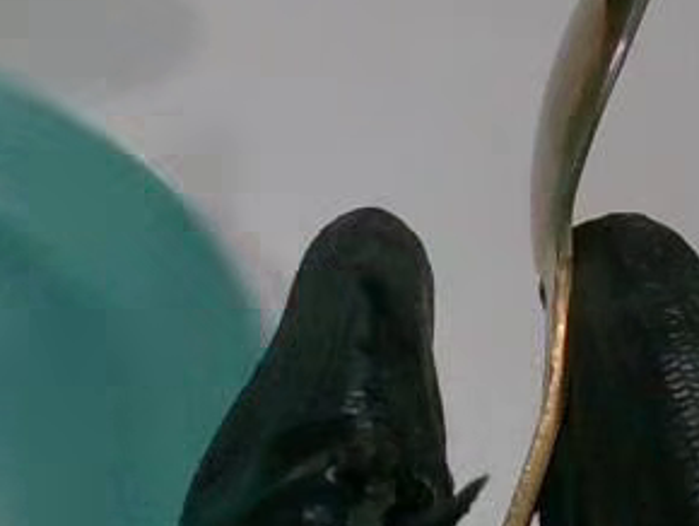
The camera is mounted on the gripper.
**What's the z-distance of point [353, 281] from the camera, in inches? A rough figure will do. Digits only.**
3

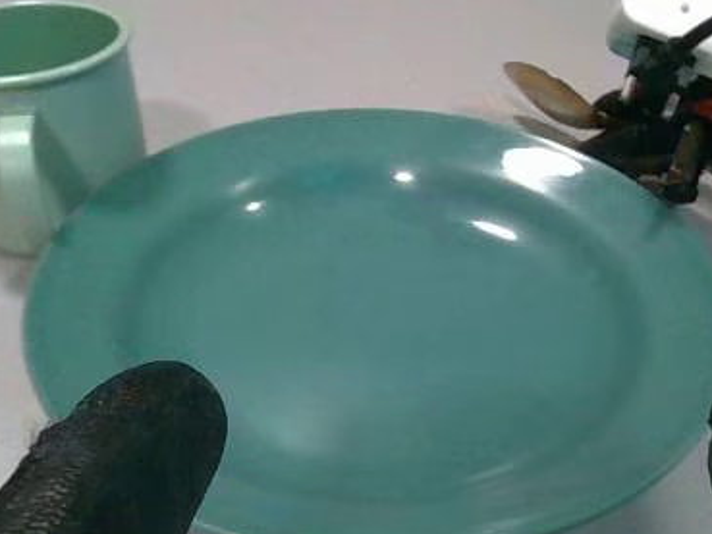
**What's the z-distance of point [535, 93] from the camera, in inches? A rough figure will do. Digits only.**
16

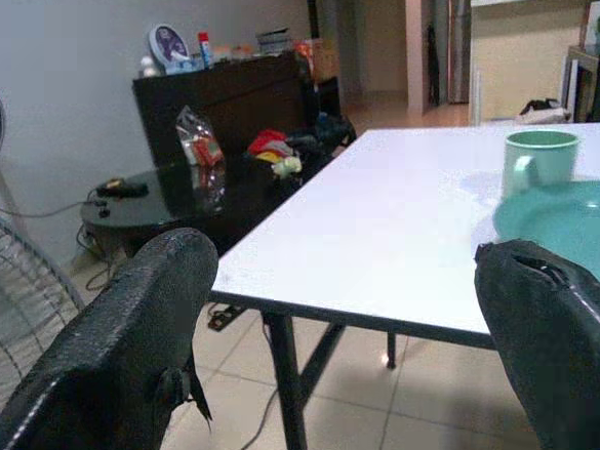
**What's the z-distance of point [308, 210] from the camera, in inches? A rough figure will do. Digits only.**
23

